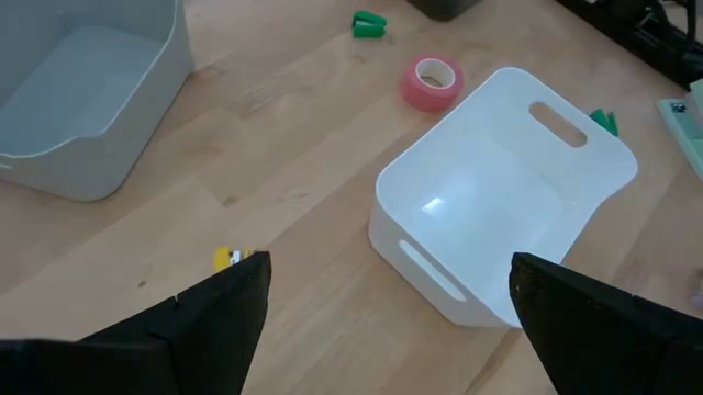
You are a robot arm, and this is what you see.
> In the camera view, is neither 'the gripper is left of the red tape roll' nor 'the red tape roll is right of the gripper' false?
yes
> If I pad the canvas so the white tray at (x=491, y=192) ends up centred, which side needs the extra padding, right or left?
right
